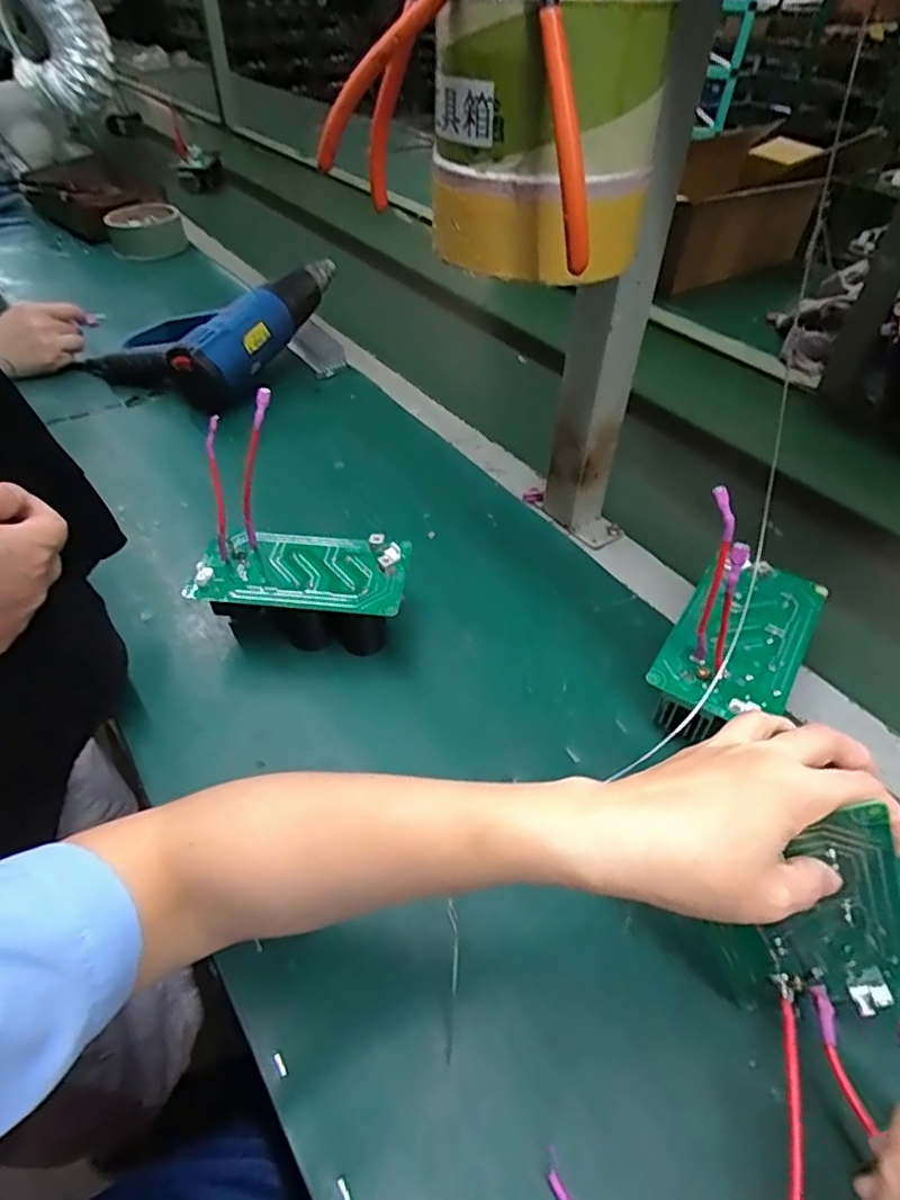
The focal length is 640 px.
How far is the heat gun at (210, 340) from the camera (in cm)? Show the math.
Opposite edges: (84, 367), (335, 266)
True span ≈ 33.6 cm
Span in the image = √((335 − 84)² + (367 − 266)²) = 271 px
Depth = focal length × true span / span in the image = 640 × 33.6 / 271 = 79.4 cm
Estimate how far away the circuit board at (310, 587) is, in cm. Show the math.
Opposite edges: (190, 580), (403, 601)
True span ≈ 16.5 cm
Span in the image = √((403 − 190)² + (601 − 580)²) = 214 px
Depth = focal length × true span / span in the image = 640 × 16.5 / 214 = 49.3 cm
